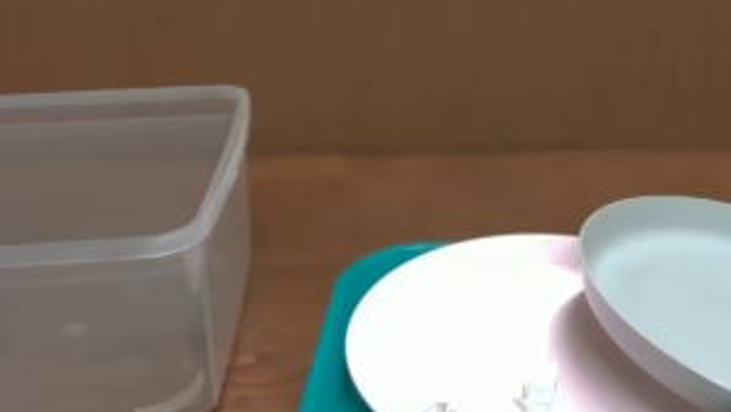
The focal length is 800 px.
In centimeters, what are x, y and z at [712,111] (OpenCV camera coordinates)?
(26.8, -7.3, 59.7)

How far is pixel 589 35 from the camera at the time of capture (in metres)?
0.583

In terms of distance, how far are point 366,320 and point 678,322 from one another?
0.154 metres

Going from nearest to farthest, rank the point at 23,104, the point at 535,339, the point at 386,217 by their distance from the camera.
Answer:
the point at 535,339
the point at 23,104
the point at 386,217

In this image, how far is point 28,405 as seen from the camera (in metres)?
0.360

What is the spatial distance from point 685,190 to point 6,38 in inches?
20.43

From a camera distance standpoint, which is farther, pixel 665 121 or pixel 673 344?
pixel 665 121

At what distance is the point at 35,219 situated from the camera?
0.492 m

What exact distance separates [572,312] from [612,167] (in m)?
0.208

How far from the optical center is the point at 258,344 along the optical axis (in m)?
0.416

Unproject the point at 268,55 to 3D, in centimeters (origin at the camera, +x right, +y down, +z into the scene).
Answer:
(-7.1, -11.2, 61.6)

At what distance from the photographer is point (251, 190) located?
58.6 centimetres

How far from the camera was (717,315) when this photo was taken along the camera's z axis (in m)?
0.381

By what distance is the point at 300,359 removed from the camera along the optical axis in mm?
402

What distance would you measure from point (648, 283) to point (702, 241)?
4.5 cm

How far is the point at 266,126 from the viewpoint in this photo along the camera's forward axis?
64.3 centimetres

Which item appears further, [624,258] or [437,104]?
[437,104]

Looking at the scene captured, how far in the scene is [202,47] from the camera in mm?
622

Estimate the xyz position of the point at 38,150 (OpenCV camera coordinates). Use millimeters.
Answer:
(-185, -31, 474)

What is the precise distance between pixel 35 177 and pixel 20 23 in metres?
0.207

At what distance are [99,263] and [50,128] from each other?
187 mm

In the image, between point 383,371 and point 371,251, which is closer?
point 383,371

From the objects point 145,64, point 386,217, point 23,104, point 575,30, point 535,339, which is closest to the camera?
point 535,339
